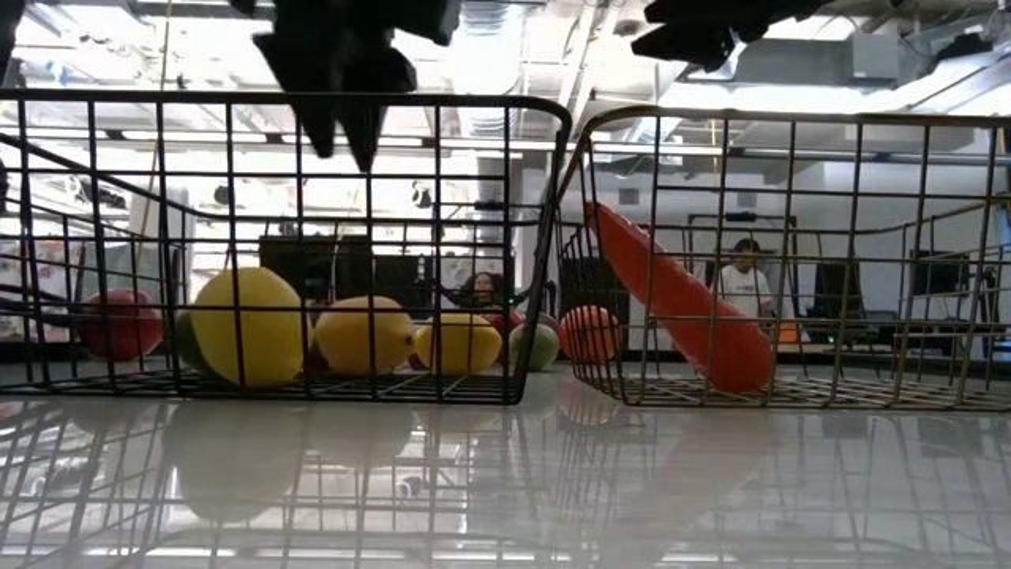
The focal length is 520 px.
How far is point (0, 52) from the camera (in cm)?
38.9
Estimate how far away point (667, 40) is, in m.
0.46
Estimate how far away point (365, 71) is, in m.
0.41
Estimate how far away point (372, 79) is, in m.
0.41
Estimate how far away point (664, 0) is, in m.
0.39
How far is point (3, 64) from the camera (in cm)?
39.2
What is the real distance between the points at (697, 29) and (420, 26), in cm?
25.4
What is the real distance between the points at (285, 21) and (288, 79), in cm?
3.4
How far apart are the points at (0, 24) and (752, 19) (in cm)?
58.6
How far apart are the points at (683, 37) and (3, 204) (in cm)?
57.0
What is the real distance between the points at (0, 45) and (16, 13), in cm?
2.8
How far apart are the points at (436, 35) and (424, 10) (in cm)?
3.4
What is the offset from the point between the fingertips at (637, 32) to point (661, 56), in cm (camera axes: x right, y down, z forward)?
2.9, 0.5, 3.2
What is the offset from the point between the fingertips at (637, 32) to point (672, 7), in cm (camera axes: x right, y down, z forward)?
1.5, 0.1, -4.1
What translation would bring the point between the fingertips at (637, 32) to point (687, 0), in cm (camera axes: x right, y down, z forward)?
2.6, -0.1, -4.5
